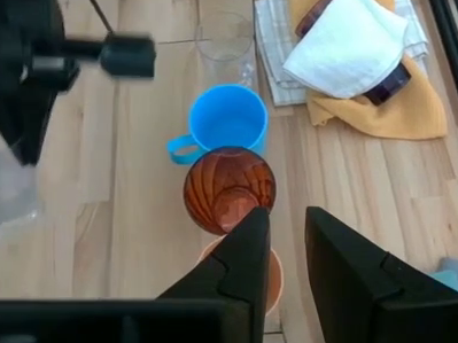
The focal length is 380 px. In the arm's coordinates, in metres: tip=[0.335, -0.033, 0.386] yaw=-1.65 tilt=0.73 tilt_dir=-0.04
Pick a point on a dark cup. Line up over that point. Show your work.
Dark cup: at (389, 86)
Spot straight below the gripper: (275, 284)
Gap right in the image ~ 0.158 m
Gap up in the image ~ 0.250 m
Image right, in the arm's axes = (cos(yaw), sin(yaw)) = (cos(-1.65), sin(-1.65)) = (-0.079, -0.997)
Image up, in the arm's axes = (-sin(yaw), cos(yaw)) = (0.997, -0.079)
Move = gap right * image right + gap up * image up = 0.158 * (-0.079, -0.997) + 0.250 * (0.997, -0.079) = (0.237, -0.177) m
Goal = tip + move = (0.335, -0.033) + (0.237, -0.177) = (0.572, -0.210) m
Distance to move = sqrt(0.237**2 + (-0.177)**2) = 0.296 m
Lined up before the move (within 0.02 m)? 0.296 >= 0.02, so no
